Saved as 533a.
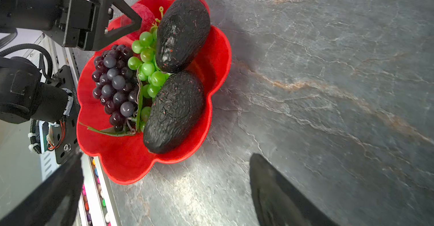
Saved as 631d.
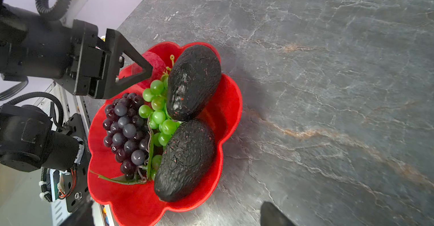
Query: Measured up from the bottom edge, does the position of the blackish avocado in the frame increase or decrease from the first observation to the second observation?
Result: Decrease
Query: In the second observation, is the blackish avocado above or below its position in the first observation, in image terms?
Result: Below
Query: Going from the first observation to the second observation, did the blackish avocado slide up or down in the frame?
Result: Down
